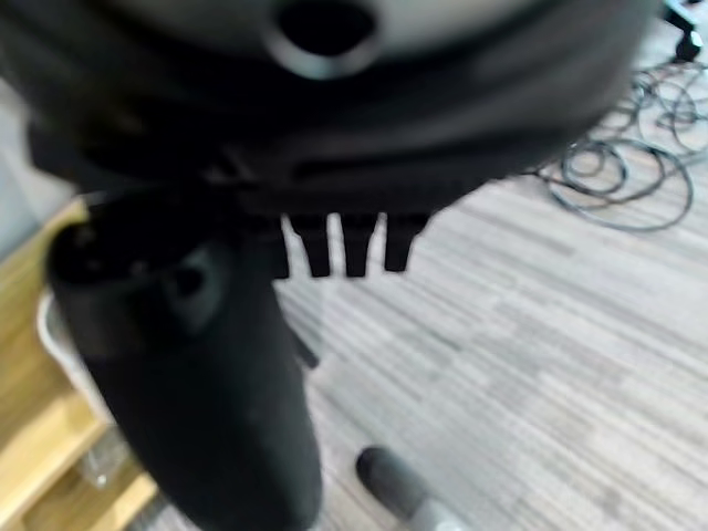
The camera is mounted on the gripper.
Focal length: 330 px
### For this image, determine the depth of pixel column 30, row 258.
Roughly 42.0 centimeters.

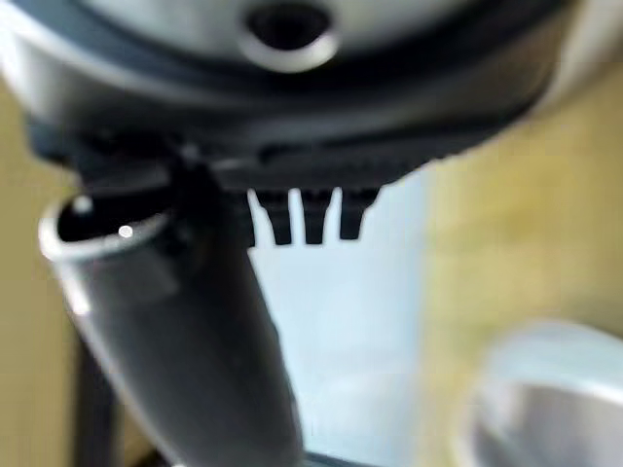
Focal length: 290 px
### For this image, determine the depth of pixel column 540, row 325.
Roughly 21.9 centimeters.

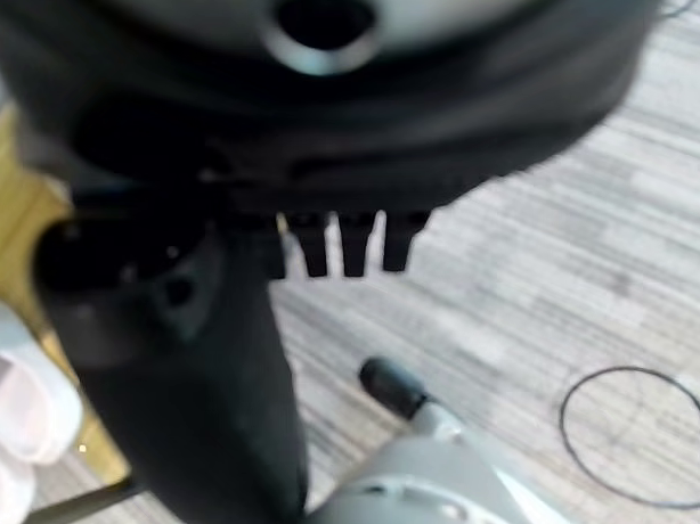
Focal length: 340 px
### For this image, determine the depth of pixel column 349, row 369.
Roughly 55.3 centimeters.

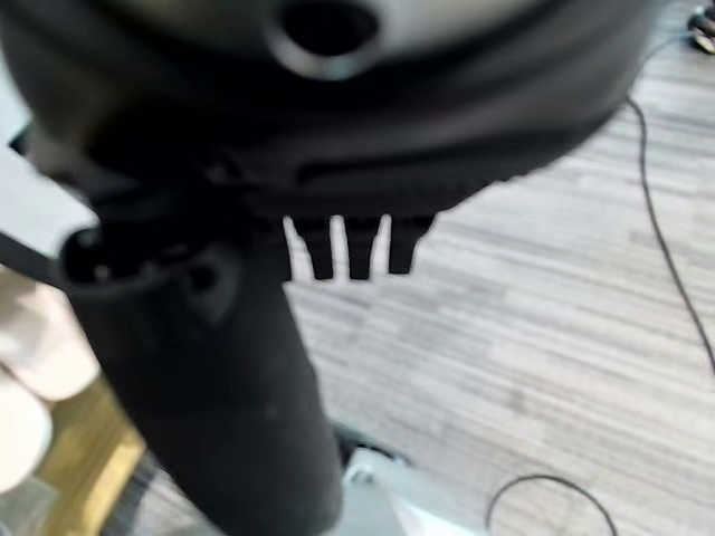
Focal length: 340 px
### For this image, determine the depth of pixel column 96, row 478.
Roughly 46.4 centimeters.

